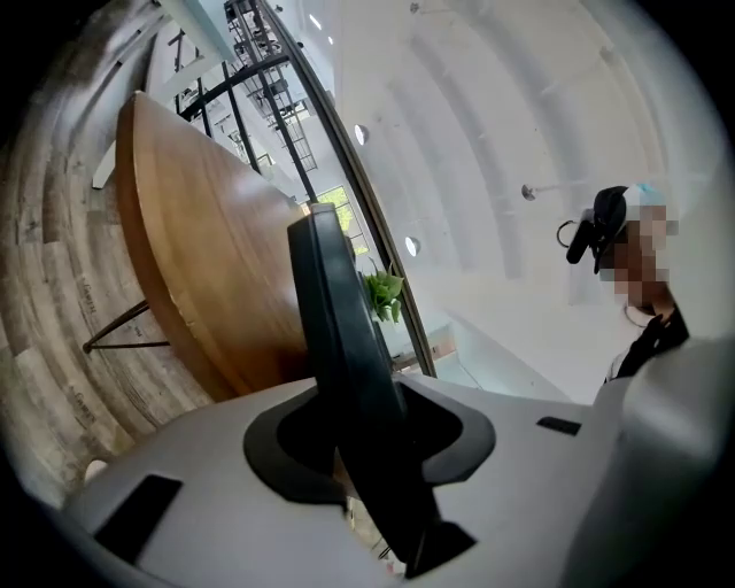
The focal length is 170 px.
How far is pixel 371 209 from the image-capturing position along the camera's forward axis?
2.172 ft

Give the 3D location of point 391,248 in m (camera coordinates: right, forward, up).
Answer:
(0.102, 0.718, 0.185)

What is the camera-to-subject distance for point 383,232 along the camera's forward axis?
2.277 ft

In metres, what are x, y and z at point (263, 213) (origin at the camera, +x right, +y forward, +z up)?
(-0.178, 0.258, 0.137)

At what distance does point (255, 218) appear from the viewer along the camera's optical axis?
0.224 meters

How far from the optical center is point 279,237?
29.3 centimetres

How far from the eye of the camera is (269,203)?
29.6cm

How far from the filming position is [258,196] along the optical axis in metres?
0.256

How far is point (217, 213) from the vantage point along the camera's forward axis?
0.457 feet

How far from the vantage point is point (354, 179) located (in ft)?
2.055

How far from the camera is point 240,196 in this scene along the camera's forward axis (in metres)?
0.195
